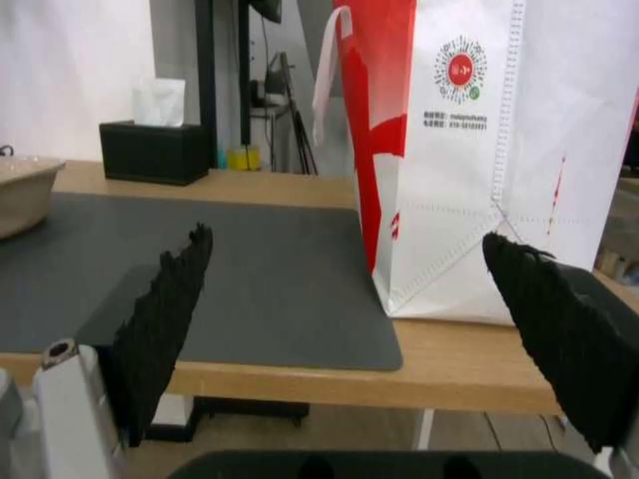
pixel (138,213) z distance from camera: 22.8 in
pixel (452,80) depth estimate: 11.9 in
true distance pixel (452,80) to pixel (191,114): 38.0 in
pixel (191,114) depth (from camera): 42.1 in
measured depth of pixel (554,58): 11.2 in
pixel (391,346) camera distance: 12.9 in
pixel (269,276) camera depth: 16.8 in
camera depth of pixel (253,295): 15.3 in
